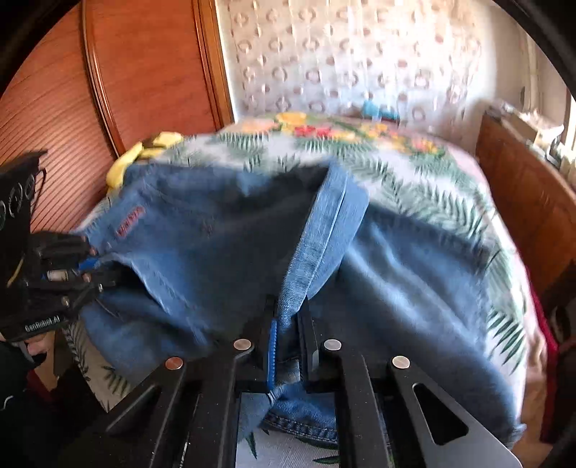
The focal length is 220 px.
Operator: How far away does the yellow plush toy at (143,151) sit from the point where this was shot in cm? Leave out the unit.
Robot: 59.9
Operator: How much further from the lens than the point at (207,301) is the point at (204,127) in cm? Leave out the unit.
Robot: 86.8
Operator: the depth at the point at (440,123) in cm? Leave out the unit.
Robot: 133.0
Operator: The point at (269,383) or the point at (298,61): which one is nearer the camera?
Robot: point at (269,383)
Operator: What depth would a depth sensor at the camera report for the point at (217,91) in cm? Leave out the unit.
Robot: 100.9
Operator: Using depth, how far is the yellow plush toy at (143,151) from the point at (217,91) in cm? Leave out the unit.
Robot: 70.8
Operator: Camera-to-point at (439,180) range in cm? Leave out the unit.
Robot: 31.4
